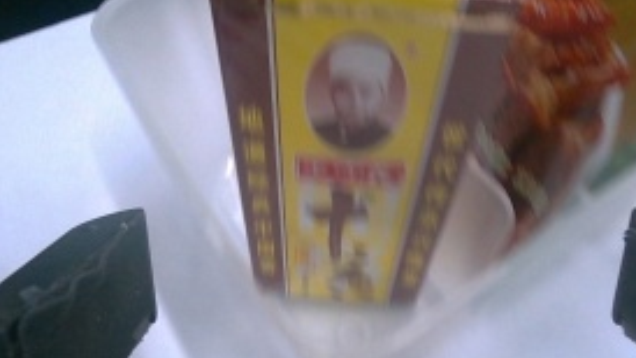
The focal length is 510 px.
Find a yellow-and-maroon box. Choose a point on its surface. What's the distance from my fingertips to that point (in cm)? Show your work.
Where the fingertips would meet: pixel (380, 228), depth ≈ 11.2 cm
Yellow-and-maroon box: pixel (363, 17), depth ≈ 9.4 cm
Forward = object depth - fingertip depth = 9.4 - 11.2 = -1.8 cm
Right of the fingertips ≈ -0.4 cm
Down from the fingertips ≈ -4.1 cm
Distance = √(forward² + right² + down²) = √((-1.8)² + (-0.4)² + (-4.1)²) = 4.5 cm
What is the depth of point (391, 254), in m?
0.155
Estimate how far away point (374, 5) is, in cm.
9.2
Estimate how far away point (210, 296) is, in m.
0.201
